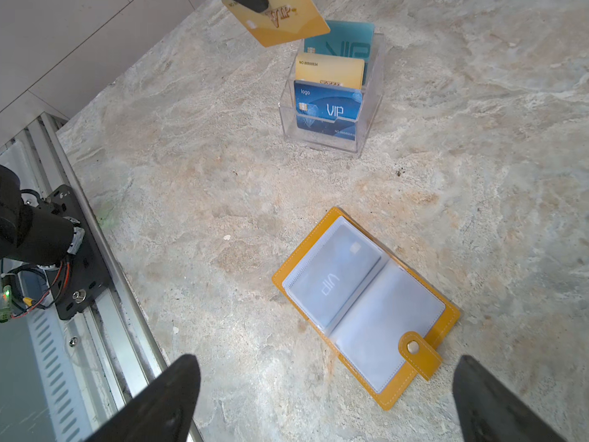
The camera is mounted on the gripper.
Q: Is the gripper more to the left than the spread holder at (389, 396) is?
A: Yes
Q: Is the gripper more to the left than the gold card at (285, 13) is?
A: No
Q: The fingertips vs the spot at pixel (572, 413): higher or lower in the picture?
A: Higher
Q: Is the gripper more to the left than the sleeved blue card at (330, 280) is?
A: Yes
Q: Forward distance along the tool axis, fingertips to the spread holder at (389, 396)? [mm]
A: 88 millimeters
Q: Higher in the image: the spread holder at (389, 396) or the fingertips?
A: The fingertips
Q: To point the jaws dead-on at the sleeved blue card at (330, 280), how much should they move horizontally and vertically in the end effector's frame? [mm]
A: Right 14 millimeters / down 100 millimeters
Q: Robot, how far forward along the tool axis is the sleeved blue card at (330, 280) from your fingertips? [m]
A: 0.165 meters
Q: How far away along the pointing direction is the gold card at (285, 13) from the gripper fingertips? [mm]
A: 220 millimeters
